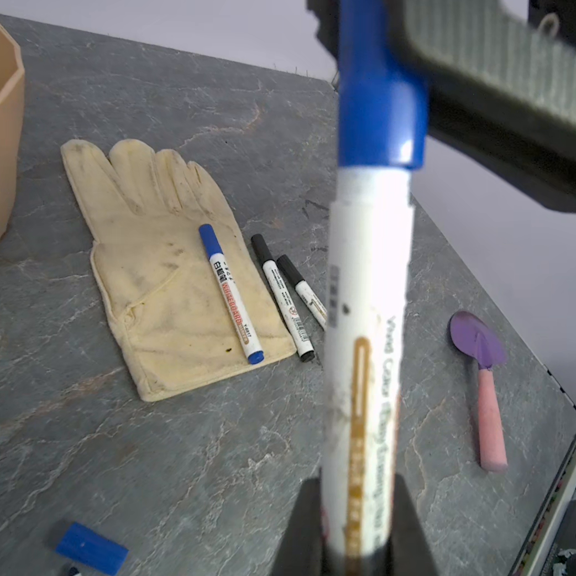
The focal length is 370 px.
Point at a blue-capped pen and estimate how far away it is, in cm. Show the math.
Pixel: (230, 294)
Endpoints: (205, 224), (258, 364)
Size in the image = √((258 - 205)² + (364 - 224)²) = 150 px
Actual size ≈ 13.7 cm
Depth = focal length × actual size / size in the image = 370 × 13.7 / 150 = 33.8 cm
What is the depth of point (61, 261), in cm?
28.6
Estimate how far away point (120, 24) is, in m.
0.468
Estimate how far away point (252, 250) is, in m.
0.393
